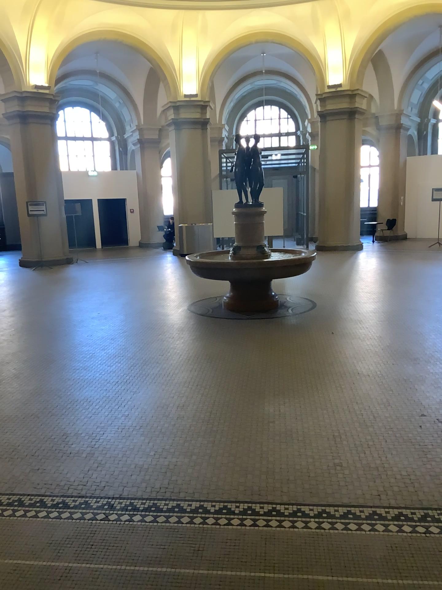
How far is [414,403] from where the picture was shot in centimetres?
366

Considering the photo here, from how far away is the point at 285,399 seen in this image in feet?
12.7

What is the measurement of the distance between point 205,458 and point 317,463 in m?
0.68

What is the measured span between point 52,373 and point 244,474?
2.49 m

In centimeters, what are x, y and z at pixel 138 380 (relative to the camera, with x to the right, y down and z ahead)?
(-73, 82, 436)

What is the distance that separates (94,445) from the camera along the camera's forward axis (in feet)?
10.5

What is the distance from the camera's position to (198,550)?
2.19 metres

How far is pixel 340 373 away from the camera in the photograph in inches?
172

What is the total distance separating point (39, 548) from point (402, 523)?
5.58 feet

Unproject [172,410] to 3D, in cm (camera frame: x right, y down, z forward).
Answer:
(-36, 93, 372)

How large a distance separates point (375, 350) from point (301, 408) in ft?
5.20

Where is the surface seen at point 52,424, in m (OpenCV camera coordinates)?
(-1.21, 0.98, 3.54)

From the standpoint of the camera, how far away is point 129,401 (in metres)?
3.91

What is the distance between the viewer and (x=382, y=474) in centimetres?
273

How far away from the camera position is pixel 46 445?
3236mm

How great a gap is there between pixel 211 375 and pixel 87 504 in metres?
2.00

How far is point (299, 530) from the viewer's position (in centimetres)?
231
